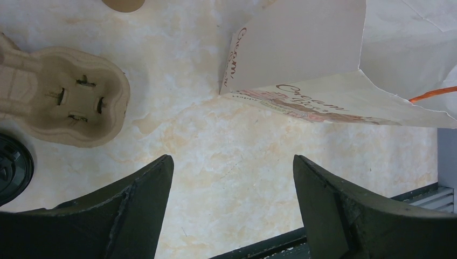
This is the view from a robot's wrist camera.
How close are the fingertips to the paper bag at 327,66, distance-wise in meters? I'd put it at 0.103m.
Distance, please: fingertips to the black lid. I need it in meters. 0.298m in a straight line.
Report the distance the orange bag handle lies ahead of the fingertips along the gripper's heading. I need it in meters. About 0.125m.
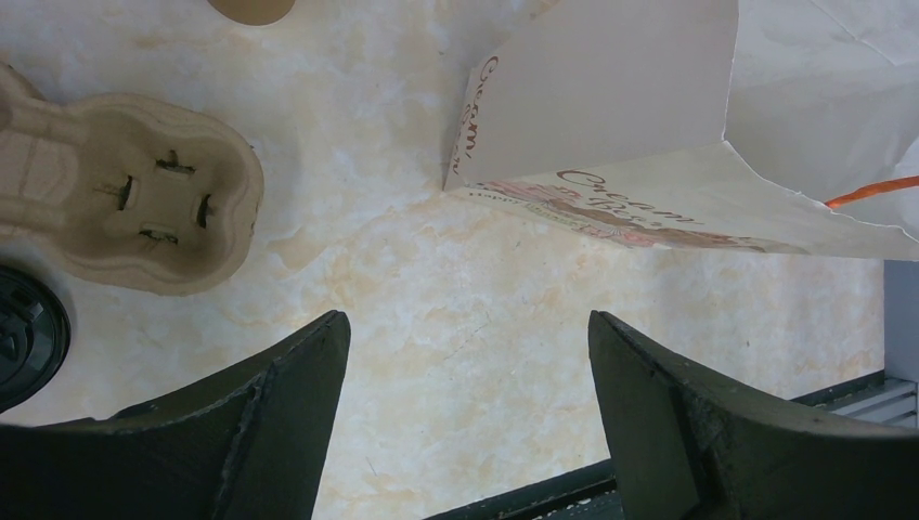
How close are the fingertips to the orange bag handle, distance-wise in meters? I'd put it at 0.277m.
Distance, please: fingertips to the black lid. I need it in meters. 0.294m in a straight line.
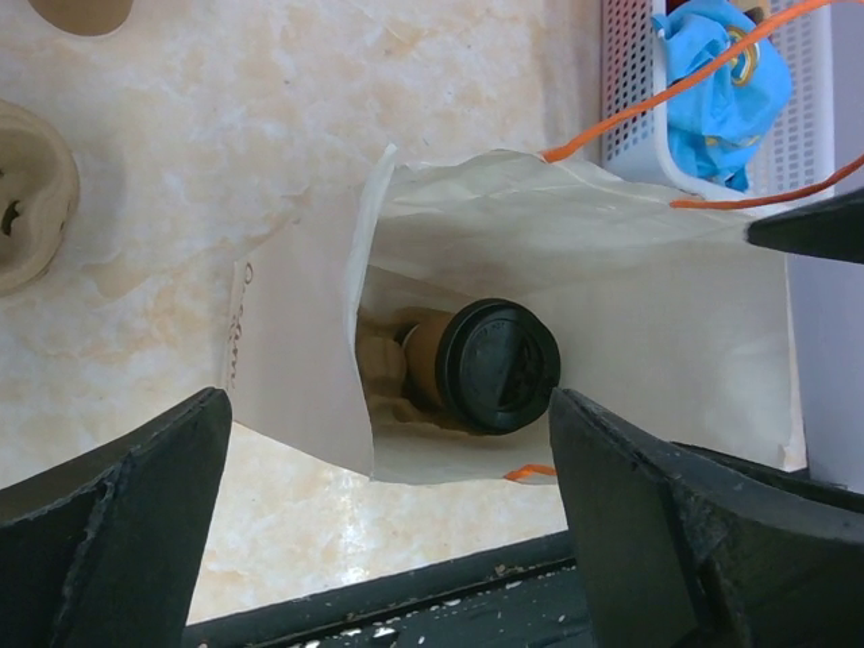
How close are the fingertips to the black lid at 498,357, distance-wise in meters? I'd put it at 0.237m.
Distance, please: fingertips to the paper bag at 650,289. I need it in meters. 0.242m in a straight line.
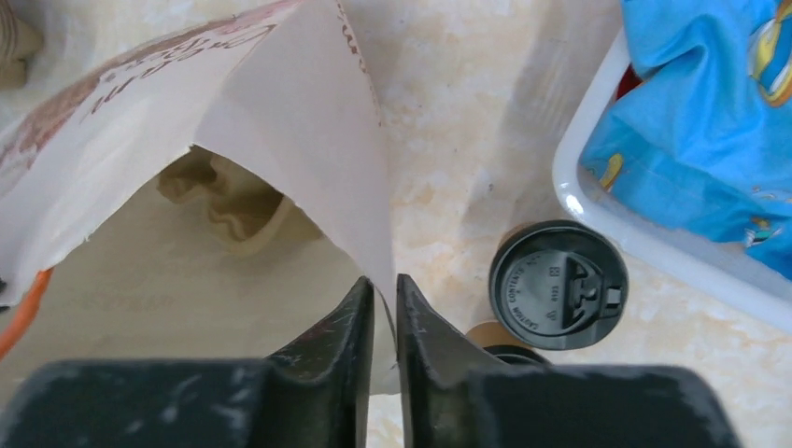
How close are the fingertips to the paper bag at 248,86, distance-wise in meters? I'd put it at 0.079m.
